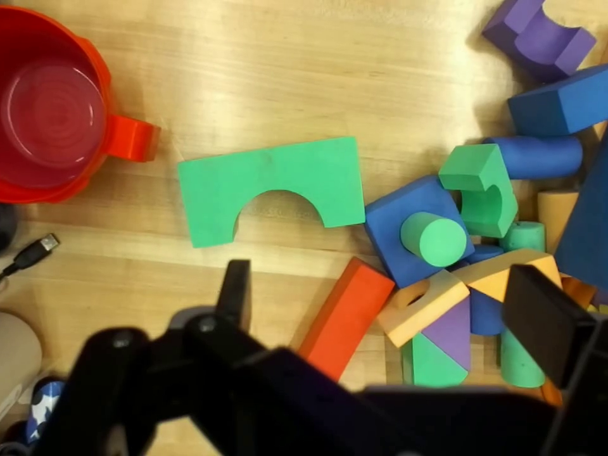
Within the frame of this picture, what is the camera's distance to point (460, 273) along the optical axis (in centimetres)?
40.6

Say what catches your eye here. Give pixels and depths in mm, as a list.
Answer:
- blue block [386, 230]: 406 mm
- green cylinder [436, 241]: 361 mm
- beige block [427, 310]: 382 mm
- large green arch block [275, 170]: 390 mm
- red cup [53, 113]: 400 mm

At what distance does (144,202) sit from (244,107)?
0.414 feet

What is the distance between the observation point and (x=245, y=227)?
0.434 meters

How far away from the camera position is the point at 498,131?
1.440 feet

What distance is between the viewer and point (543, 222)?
43.3 cm

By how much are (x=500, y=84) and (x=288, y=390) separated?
0.425 meters

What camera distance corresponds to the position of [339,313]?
415 mm

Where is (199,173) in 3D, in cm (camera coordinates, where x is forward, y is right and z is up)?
(38.6, -8.7, 4.5)

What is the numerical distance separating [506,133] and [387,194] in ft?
0.410

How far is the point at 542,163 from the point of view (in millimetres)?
404

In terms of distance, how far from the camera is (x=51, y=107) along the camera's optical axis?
15.72 inches

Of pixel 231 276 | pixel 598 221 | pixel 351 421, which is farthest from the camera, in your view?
pixel 598 221

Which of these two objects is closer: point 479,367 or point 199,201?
point 199,201

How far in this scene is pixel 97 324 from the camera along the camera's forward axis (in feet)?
1.435

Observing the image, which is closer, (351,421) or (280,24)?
(351,421)

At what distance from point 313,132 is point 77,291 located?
0.870ft

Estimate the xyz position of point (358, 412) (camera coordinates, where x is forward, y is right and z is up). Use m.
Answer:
(0.078, 0.009, -0.031)
